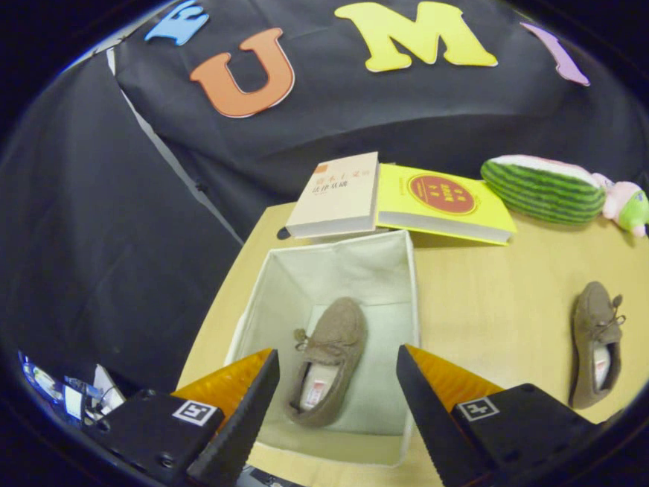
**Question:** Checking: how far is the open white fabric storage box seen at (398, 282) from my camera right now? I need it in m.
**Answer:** Around 0.327 metres

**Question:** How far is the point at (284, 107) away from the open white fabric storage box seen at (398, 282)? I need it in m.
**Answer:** Around 0.629 metres

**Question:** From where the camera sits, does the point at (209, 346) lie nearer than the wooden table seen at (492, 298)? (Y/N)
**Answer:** N

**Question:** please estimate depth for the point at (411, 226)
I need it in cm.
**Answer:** Around 39.6 centimetres

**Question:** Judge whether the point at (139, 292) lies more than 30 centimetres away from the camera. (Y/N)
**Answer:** Y

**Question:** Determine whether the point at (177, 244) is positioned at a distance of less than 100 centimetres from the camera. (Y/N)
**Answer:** Y

